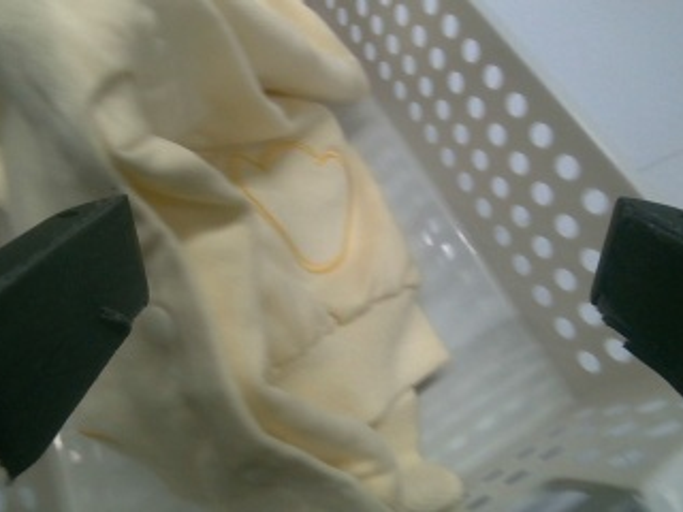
1. How far does the basket wall at <526, 161> lie from the point of view of this shot? A rough figure will do. Write numbers in words.
One hundred seventy-four millimetres.
2. How far does the camera sit from the cloth at <291, 265>? A rough figure will do. Write numbers in words.
One hundred sixty-one millimetres.
3. If I'm looking through this camera, how far away is point <109, 109>? A rough figure will do. Write numbers in words.
Eighty-eight millimetres.
4. the depth at point <152, 80>? A rough figure will do. Write numbers in words.
One hundred six millimetres.
5. Measure the cloth at <291, 265> to the basket wall at <526, 161>, straight line. A rough figure will do. Write numbers in words.
Ninety-six millimetres.
